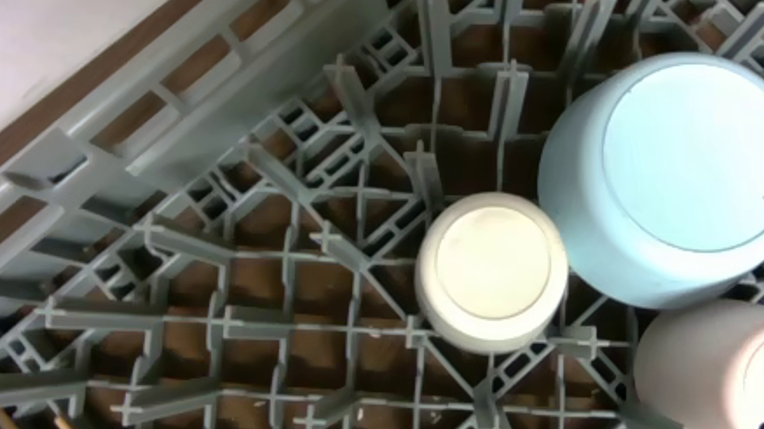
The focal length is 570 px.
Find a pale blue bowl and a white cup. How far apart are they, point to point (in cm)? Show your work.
Pale blue bowl: pixel (674, 164), depth ~ 23.2 cm
White cup: pixel (747, 365), depth ~ 22.0 cm
Gap across the image ~ 8.4 cm
Depth gap = 23.2 - 22.0 = 1.2 cm
Distance = sqrt(gap across the image**2 + depth gap**2) = sqrt(8.4**2 + 1.2**2) = 8.5 cm
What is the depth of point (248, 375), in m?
0.32
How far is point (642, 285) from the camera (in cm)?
25.5
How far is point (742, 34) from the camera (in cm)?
27.7
